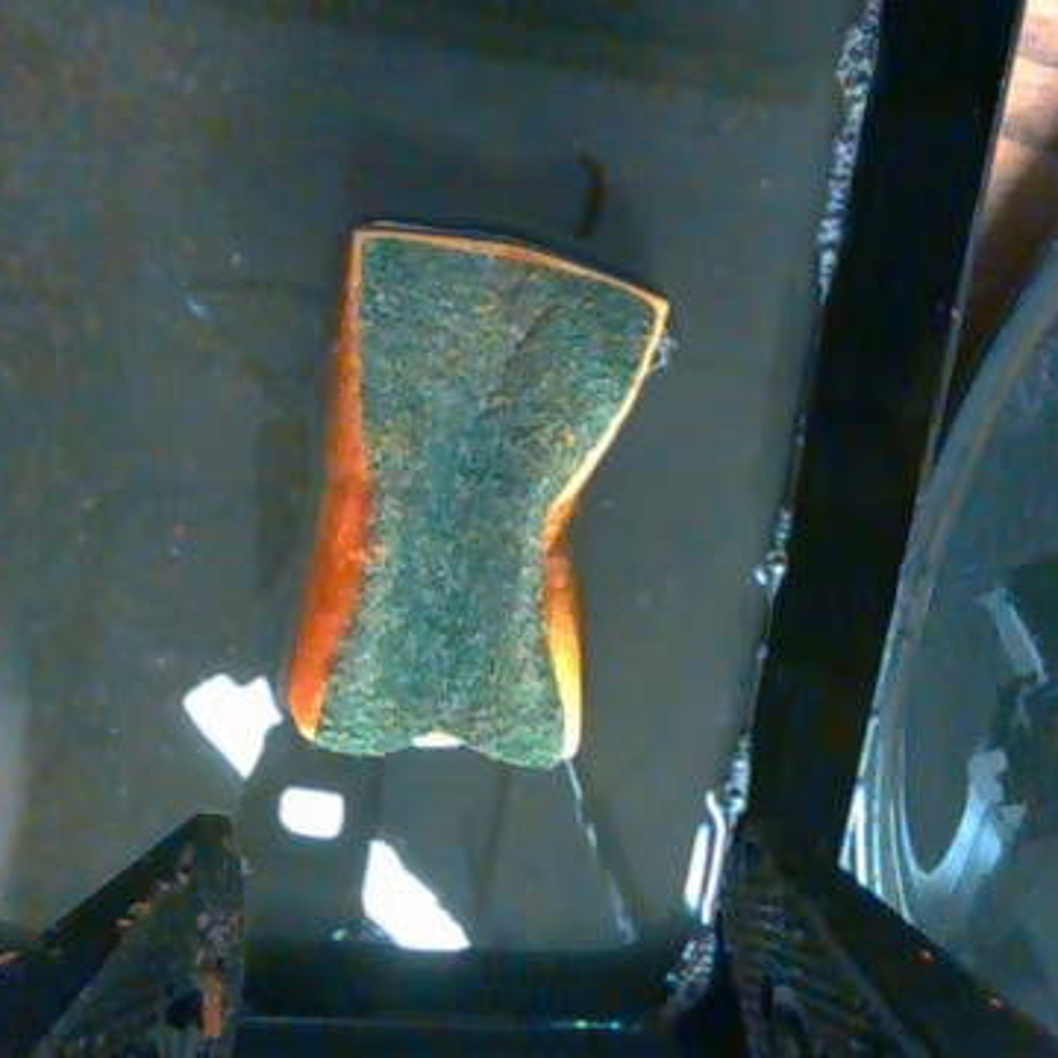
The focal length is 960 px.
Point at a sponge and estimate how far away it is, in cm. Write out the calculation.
Location: (495, 342)
Opposite edges: (443, 743), (513, 245)
Span in pixels = sqrt((513 - 443)^2 + (743 - 245)^2) = 503 px
True span ≈ 8.6 cm
Distance = focal length * true span / span in pixels = 960 * 8.6 / 503 = 16.4 cm
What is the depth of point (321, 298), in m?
0.178
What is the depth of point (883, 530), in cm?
17.0
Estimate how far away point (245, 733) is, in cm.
19.6
